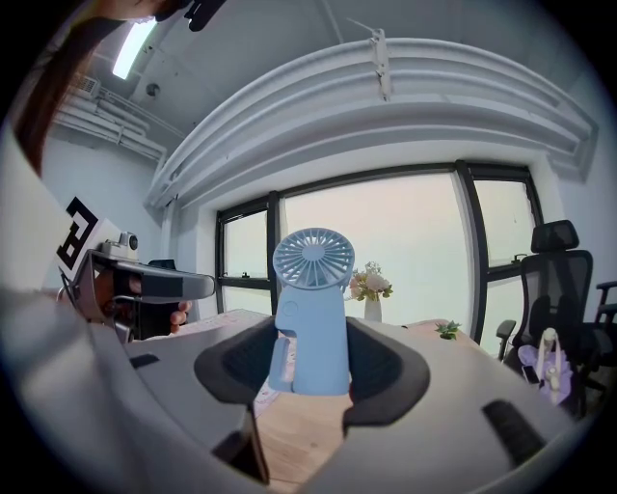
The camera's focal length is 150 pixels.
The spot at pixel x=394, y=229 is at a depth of 1.011 meters.
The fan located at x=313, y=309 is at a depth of 0.092 meters.
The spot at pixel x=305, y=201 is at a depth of 1.328 meters.
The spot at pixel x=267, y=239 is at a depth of 1.341 meters.
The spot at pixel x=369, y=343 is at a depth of 0.064 meters.
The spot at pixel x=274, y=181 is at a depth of 1.185 meters.
